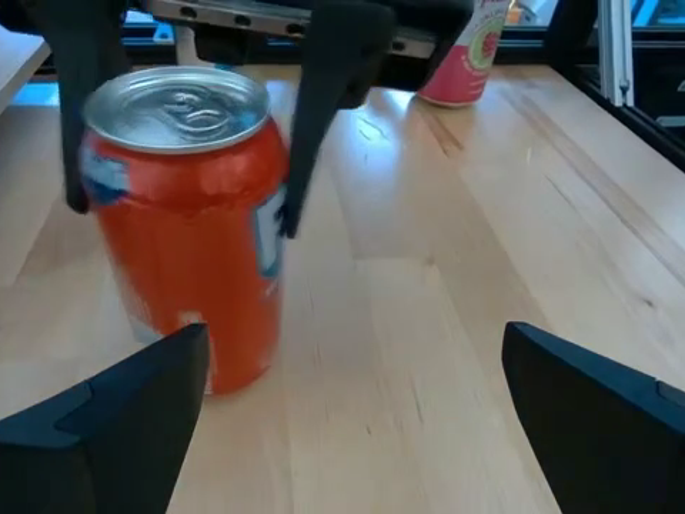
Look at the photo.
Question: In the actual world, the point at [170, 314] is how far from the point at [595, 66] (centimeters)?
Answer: ~56.4 centimeters

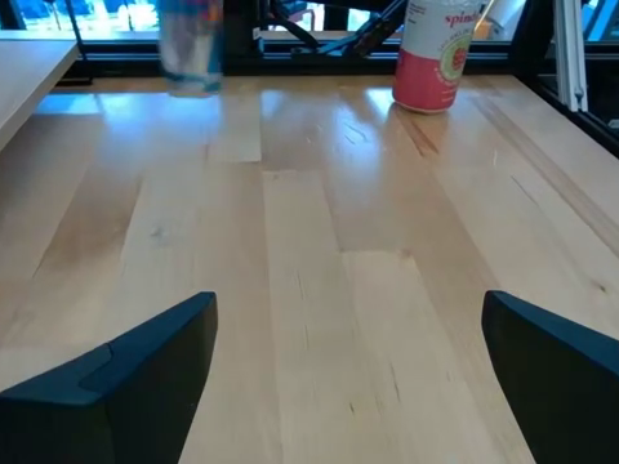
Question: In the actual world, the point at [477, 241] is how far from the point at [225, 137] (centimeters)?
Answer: ~23.2 centimeters

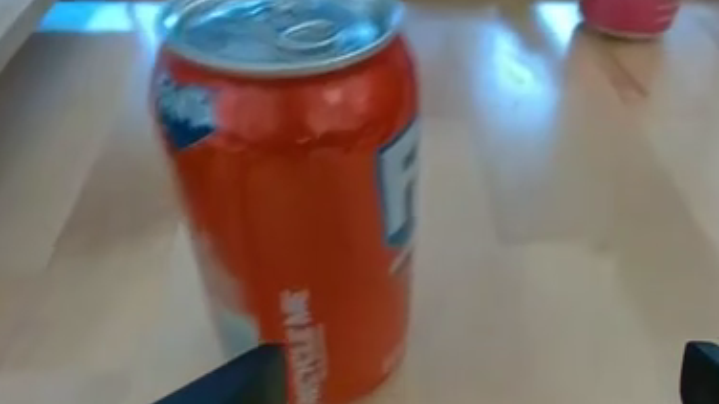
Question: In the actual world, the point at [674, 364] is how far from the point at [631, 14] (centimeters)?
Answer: ~26.6 centimeters

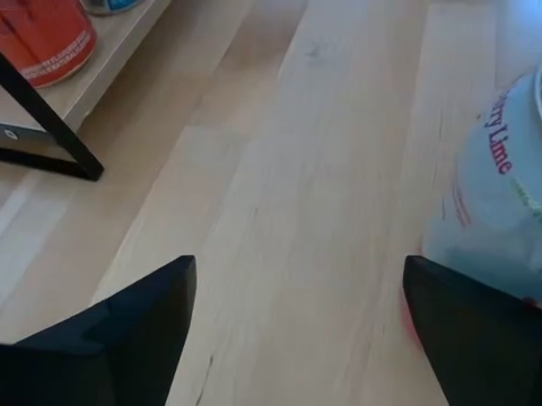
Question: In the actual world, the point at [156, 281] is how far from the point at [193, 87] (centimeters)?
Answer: ~20.8 centimeters

